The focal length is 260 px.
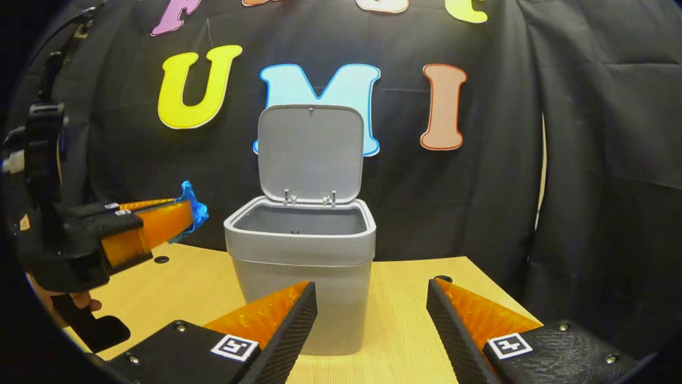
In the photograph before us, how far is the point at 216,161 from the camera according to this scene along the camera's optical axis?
675 millimetres

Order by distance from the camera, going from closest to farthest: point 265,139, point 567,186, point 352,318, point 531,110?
point 352,318 → point 265,139 → point 567,186 → point 531,110

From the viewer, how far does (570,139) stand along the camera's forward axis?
18.68 inches

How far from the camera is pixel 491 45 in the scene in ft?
1.895

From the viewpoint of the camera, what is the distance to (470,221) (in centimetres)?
72.3

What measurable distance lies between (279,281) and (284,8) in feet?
2.807

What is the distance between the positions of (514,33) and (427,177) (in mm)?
698

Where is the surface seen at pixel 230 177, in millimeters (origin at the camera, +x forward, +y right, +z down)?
(686, -333, -46)

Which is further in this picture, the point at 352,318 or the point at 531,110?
the point at 531,110

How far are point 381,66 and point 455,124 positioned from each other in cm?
29.3

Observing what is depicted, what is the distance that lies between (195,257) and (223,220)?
0.610 feet

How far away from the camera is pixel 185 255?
688 millimetres

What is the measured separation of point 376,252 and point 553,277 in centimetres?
62.1

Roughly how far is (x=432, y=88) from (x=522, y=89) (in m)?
0.324

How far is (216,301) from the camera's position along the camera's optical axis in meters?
0.471

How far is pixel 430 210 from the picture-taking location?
2.386ft

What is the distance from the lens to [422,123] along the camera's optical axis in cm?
66.0

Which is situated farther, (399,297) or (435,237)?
(435,237)

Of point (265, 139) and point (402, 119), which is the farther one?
point (402, 119)

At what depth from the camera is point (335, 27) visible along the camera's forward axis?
0.592 meters

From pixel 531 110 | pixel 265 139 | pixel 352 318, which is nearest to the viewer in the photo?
pixel 352 318

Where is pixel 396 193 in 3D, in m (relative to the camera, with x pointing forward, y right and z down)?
(0.712, 0.163, 0.006)

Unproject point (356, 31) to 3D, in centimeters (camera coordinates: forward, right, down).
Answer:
(59.5, 2.9, -54.3)
